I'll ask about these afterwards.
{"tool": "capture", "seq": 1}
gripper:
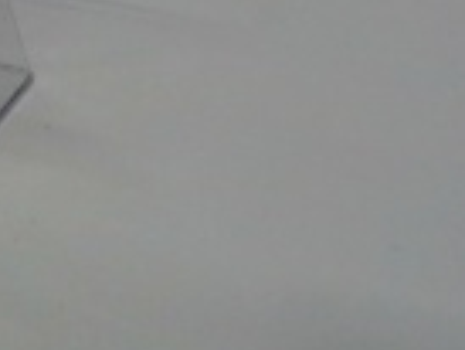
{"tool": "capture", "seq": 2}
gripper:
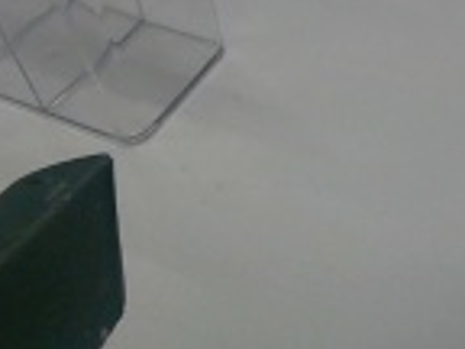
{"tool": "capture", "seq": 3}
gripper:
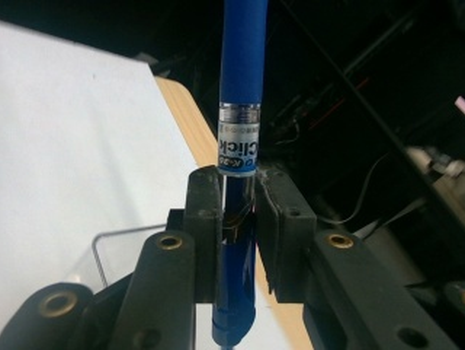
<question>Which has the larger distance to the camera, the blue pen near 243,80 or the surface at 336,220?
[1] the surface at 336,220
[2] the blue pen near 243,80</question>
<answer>[1] the surface at 336,220</answer>
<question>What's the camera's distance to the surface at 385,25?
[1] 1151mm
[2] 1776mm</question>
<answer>[2] 1776mm</answer>
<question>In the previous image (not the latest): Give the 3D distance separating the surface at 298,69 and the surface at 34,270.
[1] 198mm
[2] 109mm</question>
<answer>[1] 198mm</answer>
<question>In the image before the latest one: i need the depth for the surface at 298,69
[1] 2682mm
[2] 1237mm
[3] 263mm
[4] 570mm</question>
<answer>[3] 263mm</answer>
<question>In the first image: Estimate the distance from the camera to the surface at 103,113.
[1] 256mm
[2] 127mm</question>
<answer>[1] 256mm</answer>
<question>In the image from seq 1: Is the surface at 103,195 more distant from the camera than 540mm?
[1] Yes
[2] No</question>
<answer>[2] No</answer>
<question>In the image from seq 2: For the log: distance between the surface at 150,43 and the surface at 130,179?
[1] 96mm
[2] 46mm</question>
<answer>[2] 46mm</answer>
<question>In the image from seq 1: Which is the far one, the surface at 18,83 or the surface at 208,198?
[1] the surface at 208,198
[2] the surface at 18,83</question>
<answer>[2] the surface at 18,83</answer>
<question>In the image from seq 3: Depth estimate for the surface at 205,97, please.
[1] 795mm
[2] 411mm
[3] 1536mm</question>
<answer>[3] 1536mm</answer>
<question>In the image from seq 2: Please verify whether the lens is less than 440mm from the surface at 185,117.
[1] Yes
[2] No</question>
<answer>[1] Yes</answer>
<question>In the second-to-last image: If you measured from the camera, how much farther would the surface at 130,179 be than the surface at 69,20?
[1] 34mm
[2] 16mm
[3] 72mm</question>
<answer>[1] 34mm</answer>
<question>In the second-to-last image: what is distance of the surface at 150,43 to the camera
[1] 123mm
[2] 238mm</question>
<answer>[2] 238mm</answer>
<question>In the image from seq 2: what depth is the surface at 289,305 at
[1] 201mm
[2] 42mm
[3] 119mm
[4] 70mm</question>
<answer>[1] 201mm</answer>
